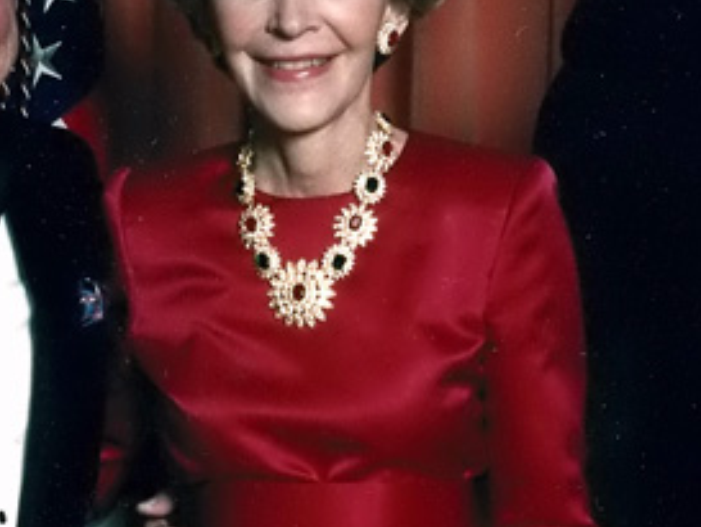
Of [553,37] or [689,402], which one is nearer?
[689,402]

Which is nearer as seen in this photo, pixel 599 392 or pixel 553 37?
pixel 599 392

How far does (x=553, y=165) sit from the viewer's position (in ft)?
9.67

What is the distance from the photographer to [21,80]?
10.8 feet

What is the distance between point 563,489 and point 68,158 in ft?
2.55

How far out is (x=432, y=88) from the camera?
12.5ft

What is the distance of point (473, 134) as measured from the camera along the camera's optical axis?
380cm

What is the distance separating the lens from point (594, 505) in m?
2.91

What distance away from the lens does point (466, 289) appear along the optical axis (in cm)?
247

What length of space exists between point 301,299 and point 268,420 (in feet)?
0.45

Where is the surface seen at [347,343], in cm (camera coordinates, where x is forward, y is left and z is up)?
(247, 0, -9)

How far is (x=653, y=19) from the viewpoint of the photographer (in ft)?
9.62

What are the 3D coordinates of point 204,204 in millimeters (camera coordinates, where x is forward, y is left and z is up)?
(2568, 166, 68)

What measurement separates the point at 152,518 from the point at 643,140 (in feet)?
2.59

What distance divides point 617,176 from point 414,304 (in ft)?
1.70

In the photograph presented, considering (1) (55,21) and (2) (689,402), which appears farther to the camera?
(1) (55,21)

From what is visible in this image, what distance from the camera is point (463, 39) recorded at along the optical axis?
3.77 metres

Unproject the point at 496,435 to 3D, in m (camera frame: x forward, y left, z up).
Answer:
(2.49, -0.16, -0.19)

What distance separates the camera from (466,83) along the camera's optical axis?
149 inches

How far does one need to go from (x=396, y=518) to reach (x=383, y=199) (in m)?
0.36

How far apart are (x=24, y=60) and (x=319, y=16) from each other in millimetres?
950
